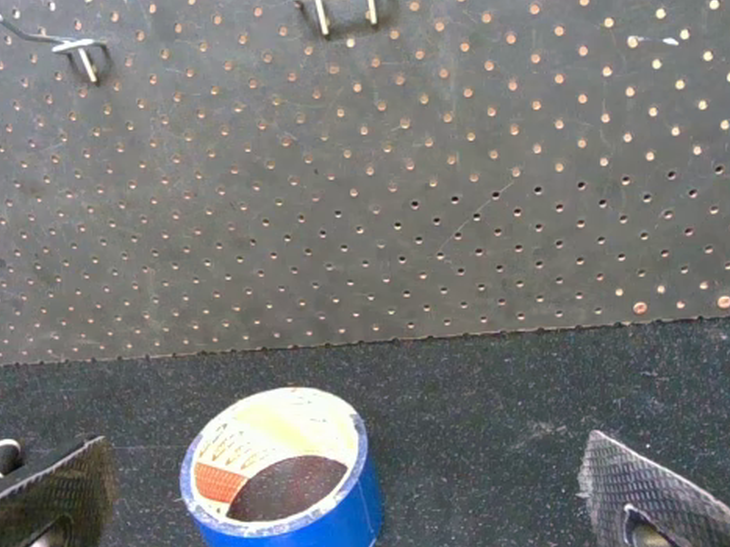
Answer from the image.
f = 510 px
### What distance along the pointing axis separates the jaws from the pegboard seen at (x=486, y=164)?
23.9cm

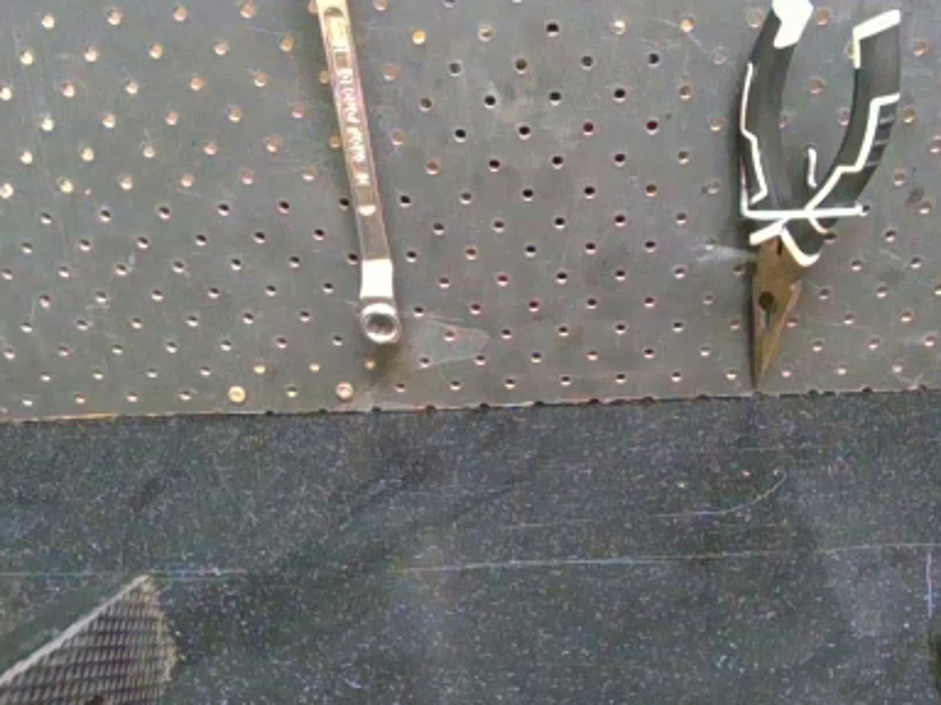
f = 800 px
### What distance along the pointing axis separates the jaws from the pliers seen at (x=792, y=211)?
22.6cm

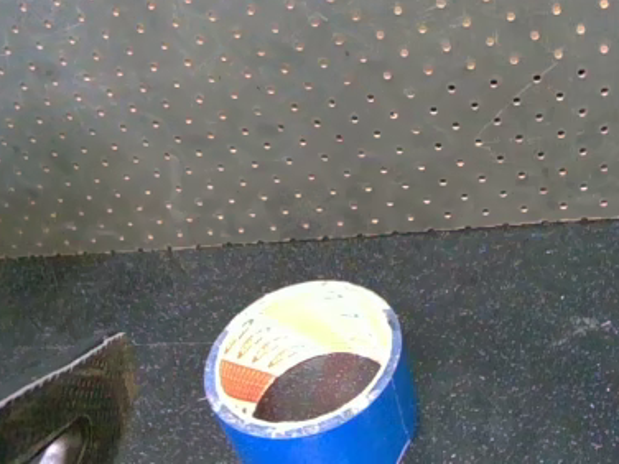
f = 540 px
### What distance along the pointing axis separates the jaws from the blue tape roll seen at (x=363, y=433)?
6.6cm

